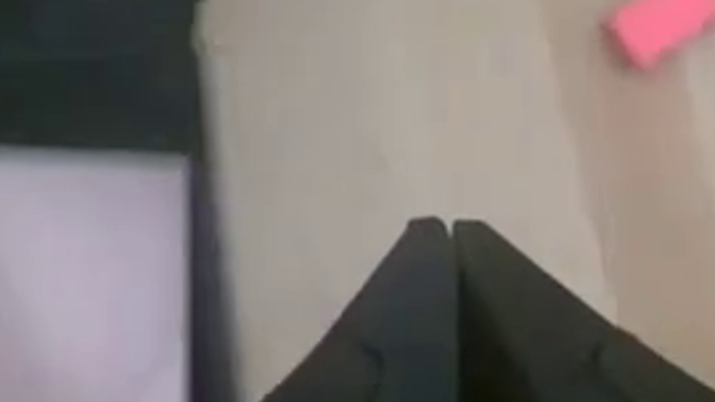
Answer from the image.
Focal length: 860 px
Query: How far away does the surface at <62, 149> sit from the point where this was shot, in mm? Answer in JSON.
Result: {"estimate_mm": 218}
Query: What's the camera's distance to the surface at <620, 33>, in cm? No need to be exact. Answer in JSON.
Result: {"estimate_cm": 28}
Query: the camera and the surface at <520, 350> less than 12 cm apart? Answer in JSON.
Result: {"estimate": true}
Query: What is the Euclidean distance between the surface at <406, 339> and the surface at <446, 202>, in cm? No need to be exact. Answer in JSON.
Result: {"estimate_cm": 18}
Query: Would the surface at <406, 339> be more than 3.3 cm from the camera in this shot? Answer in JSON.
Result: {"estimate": true}
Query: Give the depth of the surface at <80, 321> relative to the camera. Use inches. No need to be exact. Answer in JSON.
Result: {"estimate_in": 8}
